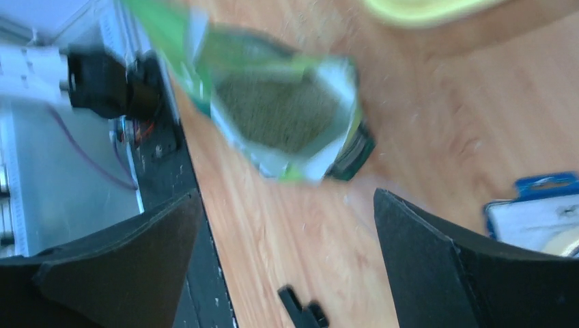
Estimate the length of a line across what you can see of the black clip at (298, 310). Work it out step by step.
True size ≈ 3.8 cm
Edges: (289, 315), (315, 302)
Size in the image = √((315 − 289)² + (315 − 302)²) = 29 px
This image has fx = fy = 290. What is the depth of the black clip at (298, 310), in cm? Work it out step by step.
Depth = focal length × true size ÷ size in the image = 290 × 3.8 ÷ 29 = 38.0 cm
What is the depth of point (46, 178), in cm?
62.9
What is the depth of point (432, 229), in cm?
9.1
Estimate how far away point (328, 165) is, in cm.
16.4
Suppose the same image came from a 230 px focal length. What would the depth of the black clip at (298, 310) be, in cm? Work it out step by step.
Depth = focal length × true size ÷ size in the image = 230 × 3.8 ÷ 29 = 30.1 cm
